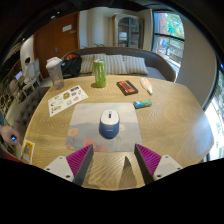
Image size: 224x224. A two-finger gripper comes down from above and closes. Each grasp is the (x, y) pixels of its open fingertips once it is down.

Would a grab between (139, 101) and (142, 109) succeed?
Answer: Yes

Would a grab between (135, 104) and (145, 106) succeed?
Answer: No

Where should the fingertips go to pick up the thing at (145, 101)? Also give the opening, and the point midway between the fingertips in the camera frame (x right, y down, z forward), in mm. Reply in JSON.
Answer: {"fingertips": [[141, 99], [147, 110]], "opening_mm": 74, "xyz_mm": [146, -32, 382]}

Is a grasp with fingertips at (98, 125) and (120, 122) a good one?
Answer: Yes

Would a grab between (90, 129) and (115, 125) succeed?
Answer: No

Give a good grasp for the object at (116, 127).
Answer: [[98, 123], [121, 123]]

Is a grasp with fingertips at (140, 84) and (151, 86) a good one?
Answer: Yes

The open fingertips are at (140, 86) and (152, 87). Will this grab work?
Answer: Yes

